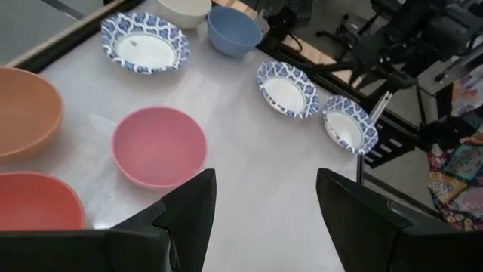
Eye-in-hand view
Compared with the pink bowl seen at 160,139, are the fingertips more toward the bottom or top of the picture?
The fingertips are closer to the bottom edge than the pink bowl seen at 160,139.

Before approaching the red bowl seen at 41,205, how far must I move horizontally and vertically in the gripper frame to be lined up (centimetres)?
The sideways and vertical offset from the gripper's axis to the red bowl seen at 41,205 is 29.1 cm left and 14.7 cm down.

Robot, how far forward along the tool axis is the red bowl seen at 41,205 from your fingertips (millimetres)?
184 mm from the fingertips.

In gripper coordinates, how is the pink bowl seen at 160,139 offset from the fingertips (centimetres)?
Move the gripper 16.6 cm left, 10.2 cm down and 32.6 cm forward.

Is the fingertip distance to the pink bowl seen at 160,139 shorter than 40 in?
Yep.

